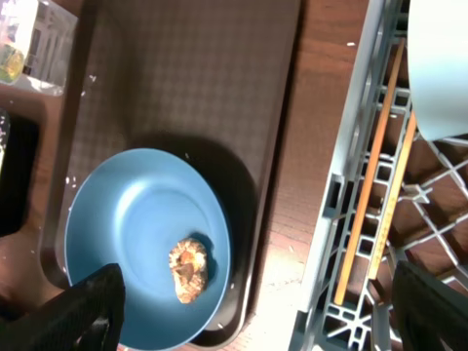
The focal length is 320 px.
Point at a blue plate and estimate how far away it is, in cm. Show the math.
Pixel: (144, 205)
Endpoints: (91, 175), (210, 318)
Apparent span = √((210 − 91)² + (318 − 175)²) = 186 px
True span ≈ 19.4 cm
Depth = focal length × true span ÷ apparent span = 320 × 19.4 ÷ 186 = 33.4 cm
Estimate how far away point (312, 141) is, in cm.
31.4
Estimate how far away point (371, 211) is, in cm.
27.7
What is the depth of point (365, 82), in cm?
20.8
